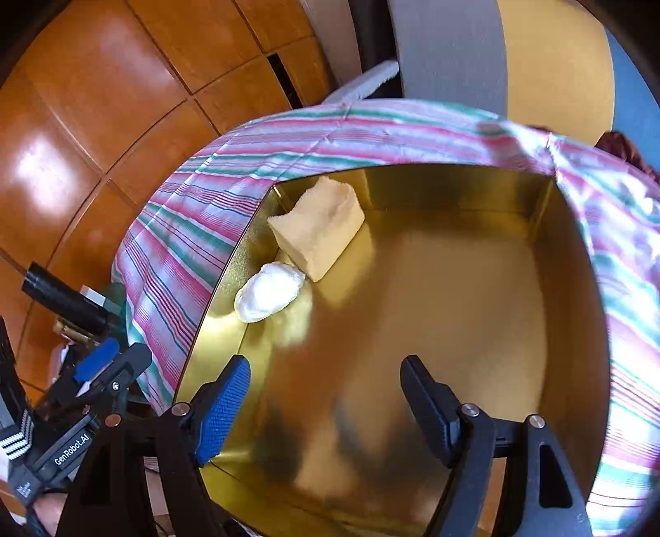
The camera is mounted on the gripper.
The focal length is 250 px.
Q: Is the white plastic-wrapped ball narrower than 6 centimeters or not?
A: Yes.
Q: If someone slid the gold tray at pixel column 413, row 182 over to the white plastic-wrapped ball, would it travel up or down in the frame?
A: Down.
Q: Seen from the wrist camera, is moving the gold tray at pixel column 413, row 182 toward the white plastic-wrapped ball a move to the right or to the left?
A: Left.
Q: From the white plastic-wrapped ball at pixel column 268, row 291 to the yellow sponge block at pixel column 318, row 225: what is the 3D move in camera-relative left/right, up/down and forward/back? In centimeters, please.
A: Right: 3.9 centimeters, up: 5.3 centimeters, forward: 0.3 centimeters.
